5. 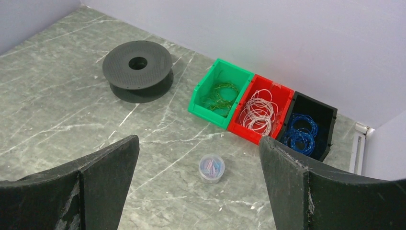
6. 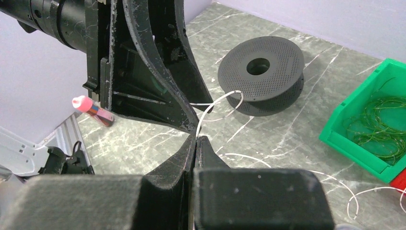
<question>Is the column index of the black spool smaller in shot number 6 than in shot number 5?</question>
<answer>no</answer>
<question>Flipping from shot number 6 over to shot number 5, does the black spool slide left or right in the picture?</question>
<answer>left</answer>
